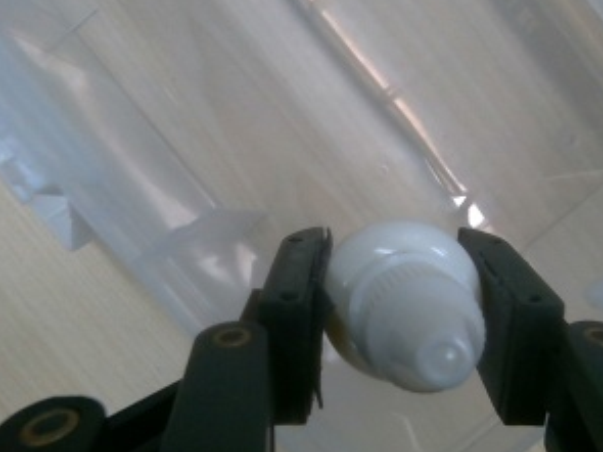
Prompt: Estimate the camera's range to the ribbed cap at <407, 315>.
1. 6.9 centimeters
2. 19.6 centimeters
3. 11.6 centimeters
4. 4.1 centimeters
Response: 1. 6.9 centimeters

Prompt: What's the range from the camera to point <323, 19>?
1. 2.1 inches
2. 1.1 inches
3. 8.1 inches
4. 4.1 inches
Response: 3. 8.1 inches

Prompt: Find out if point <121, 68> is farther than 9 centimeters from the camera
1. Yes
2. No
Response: 1. Yes

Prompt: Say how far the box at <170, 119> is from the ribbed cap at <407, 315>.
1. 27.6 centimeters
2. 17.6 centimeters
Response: 2. 17.6 centimeters

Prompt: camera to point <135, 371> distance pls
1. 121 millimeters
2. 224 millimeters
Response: 2. 224 millimeters

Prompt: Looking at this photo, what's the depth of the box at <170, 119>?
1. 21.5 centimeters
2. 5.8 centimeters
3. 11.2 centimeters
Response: 1. 21.5 centimeters

